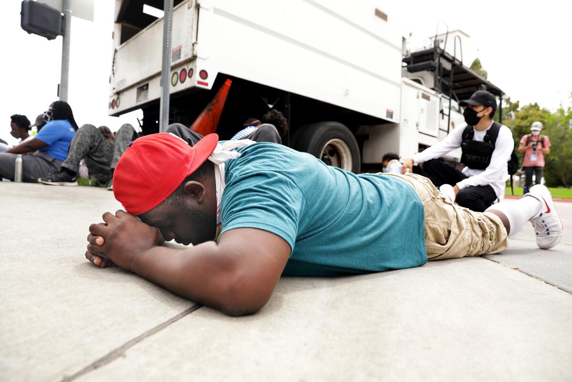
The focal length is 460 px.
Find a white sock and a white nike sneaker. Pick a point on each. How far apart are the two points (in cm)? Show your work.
White sock: pixel (518, 212), depth: about 187.7 cm
White nike sneaker: pixel (546, 218), depth: about 200.3 cm
Gap across the image: about 18.5 cm
Depth gap = 200.3 - 187.7 = 12.6 cm
Total distance = sqrt(gap across the image^2 + depth gap^2) = sqrt(18.5^2 + 12.6^2) = 22.4 cm
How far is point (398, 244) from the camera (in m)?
1.452
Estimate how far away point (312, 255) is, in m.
1.296
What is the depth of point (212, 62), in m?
2.680
